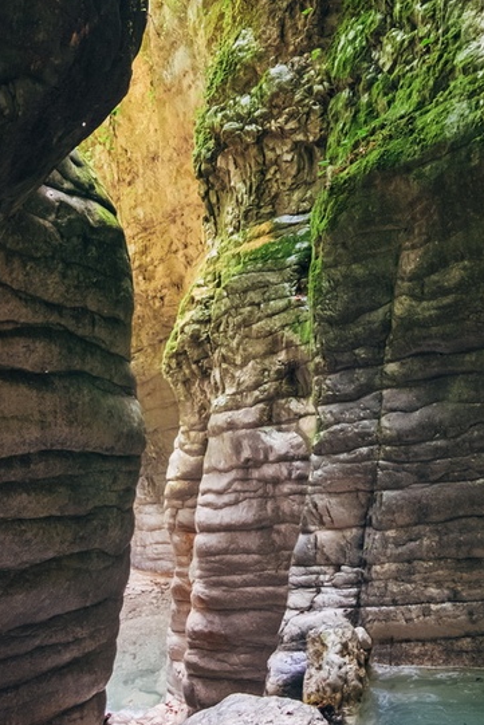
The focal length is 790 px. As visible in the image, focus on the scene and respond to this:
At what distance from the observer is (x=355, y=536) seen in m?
6.59

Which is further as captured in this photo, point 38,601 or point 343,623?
point 343,623

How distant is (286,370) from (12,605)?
3.96 m

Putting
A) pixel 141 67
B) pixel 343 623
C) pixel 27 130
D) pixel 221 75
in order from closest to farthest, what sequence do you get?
pixel 27 130 < pixel 343 623 < pixel 221 75 < pixel 141 67

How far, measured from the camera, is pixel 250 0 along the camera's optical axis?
1015 cm

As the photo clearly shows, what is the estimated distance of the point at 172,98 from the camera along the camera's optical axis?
14145 mm

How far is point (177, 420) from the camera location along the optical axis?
17936 millimetres

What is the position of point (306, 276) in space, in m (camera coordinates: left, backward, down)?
(-0.69, -8.39, -0.93)

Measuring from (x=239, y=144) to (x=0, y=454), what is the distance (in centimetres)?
616

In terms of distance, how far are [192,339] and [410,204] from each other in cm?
403

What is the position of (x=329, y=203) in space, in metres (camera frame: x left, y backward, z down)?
(-0.80, -7.13, -1.48)

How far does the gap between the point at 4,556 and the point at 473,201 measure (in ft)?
12.8

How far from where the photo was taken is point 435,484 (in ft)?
20.0

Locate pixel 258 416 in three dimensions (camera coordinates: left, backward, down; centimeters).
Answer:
(-18, -833, 52)

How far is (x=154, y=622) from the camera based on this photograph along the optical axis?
50.0 ft

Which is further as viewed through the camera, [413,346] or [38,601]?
[413,346]

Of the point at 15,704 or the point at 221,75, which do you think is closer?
the point at 15,704

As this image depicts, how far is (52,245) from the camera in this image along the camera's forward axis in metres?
4.94

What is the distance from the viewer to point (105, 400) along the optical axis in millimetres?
5415

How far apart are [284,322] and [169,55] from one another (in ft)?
24.8

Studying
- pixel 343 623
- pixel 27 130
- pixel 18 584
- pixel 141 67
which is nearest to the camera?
pixel 27 130

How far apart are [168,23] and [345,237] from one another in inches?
331

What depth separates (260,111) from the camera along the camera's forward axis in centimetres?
938
